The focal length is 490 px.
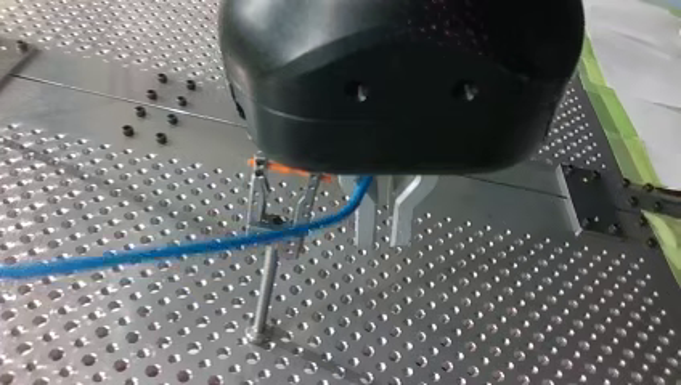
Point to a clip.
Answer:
(277, 220)

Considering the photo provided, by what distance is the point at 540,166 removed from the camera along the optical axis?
0.557 metres

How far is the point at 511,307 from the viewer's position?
0.410 m

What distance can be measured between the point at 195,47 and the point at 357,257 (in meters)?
0.335

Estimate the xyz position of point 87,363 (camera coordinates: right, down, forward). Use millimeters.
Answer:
(-163, 102, 311)

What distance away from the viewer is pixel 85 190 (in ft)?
1.311

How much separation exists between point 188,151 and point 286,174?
0.304 ft

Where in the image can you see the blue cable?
(161, 252)

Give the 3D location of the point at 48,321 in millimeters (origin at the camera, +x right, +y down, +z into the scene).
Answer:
(-194, 78, 321)

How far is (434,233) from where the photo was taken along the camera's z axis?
1.475ft

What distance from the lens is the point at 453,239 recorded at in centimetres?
44.9

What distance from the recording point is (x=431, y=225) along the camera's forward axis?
1.497 ft

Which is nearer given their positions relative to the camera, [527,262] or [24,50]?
[527,262]

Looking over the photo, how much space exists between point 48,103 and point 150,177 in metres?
0.134

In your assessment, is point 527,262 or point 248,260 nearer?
point 248,260

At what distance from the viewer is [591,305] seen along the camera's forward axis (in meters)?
0.432

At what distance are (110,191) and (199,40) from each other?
0.257 meters

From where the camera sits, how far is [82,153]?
0.426 metres

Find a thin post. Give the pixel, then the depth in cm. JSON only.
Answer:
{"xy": [264, 297], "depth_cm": 31.1}

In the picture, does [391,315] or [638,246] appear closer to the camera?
[391,315]
